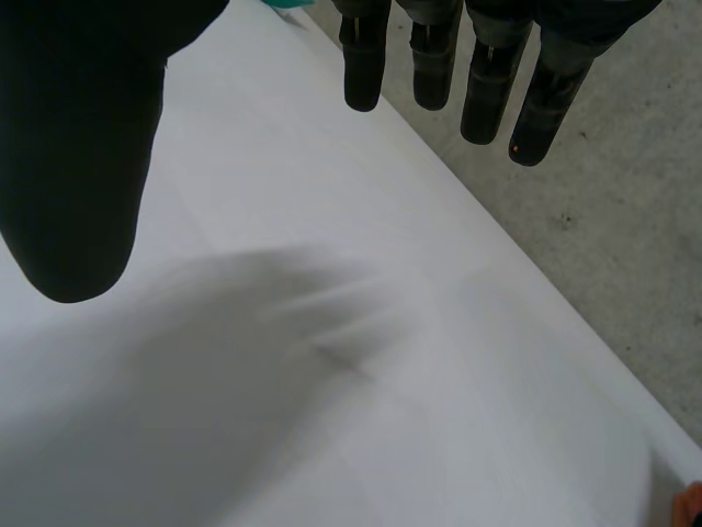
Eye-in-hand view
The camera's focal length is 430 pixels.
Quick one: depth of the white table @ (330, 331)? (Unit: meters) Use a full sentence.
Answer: From the lens, the white table @ (330, 331) is about 0.241 m away.
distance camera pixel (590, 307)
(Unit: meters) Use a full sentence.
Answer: The z-distance from the camera to pixel (590, 307) is 0.614 m.
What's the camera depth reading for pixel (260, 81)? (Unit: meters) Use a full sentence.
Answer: The photo places pixel (260, 81) at a depth of 0.415 m.
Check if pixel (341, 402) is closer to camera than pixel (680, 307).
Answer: Yes
